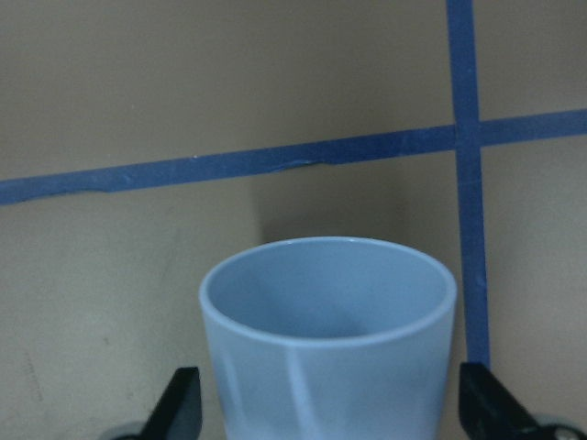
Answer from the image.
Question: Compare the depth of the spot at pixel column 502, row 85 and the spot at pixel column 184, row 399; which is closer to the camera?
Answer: spot at pixel column 184, row 399

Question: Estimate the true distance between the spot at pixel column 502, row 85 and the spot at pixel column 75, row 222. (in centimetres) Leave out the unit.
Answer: 17.7

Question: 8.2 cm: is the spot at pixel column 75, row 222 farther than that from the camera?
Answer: yes

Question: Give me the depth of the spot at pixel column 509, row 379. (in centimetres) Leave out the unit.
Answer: 18.8

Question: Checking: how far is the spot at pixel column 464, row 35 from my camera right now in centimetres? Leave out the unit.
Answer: 16.1

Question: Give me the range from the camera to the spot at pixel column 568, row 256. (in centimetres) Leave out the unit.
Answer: 17.8

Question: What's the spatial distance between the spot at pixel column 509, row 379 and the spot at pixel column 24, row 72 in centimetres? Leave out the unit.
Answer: 23.6

